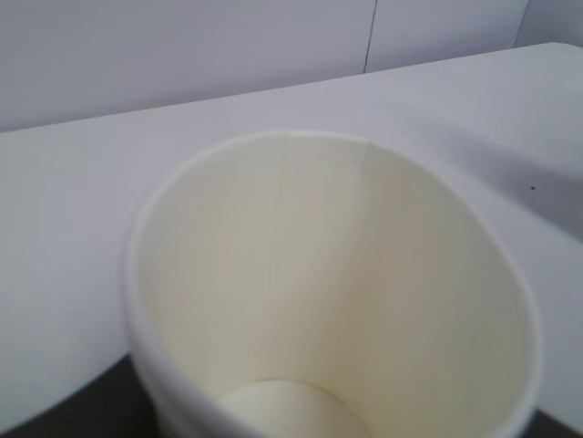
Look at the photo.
How far into the scene is point (x=521, y=242), counting from the camera? Reply in plain English. Answer: Looks like 237 mm.
What's the camera depth reading for point (x=550, y=332)? Reply in plain English. Answer: Roughly 186 mm.
Say the depth of point (x=511, y=238). Reply in plain English. Answer: Estimated at 239 mm.
Tell me the distance between the camera and point (x=352, y=398). Reply in plain English. Answer: I'd say 143 mm.
Which of point (x=102, y=237) and point (x=123, y=101) is at the greater distance from the camera? Reply in plain English. Answer: The farther one is point (x=123, y=101).
